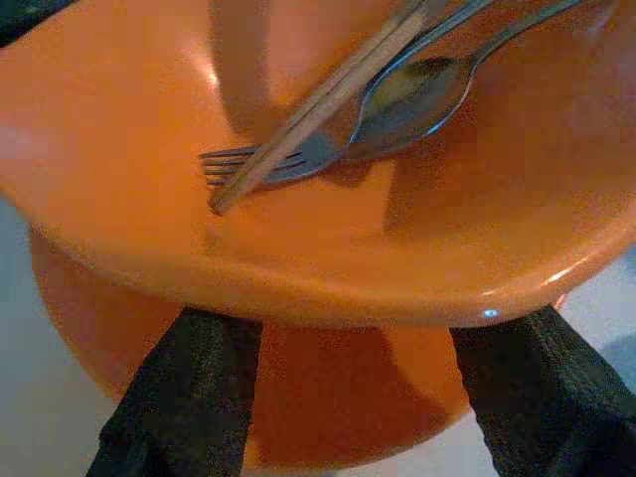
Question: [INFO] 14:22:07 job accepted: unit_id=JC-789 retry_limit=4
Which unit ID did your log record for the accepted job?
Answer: Unit ID JC-789

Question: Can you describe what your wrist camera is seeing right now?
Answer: I see a glossy bowl-like dish holding a metal fork, a metal spoon and what looks like a pair of wooden chopsticks. Below its rim is another round orange surface on a pale background. Two dark, textured gripper fingers reach in from the bottom of the view.

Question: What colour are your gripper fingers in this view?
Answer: They are black.

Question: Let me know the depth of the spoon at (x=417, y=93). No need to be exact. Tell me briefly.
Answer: It's roughly 5 in from the lens.

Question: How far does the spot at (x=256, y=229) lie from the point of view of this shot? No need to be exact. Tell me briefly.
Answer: It's about 5 in away.

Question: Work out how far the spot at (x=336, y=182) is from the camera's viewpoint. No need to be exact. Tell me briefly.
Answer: I'd estimate 5 in.

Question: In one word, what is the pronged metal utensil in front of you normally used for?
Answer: Eating

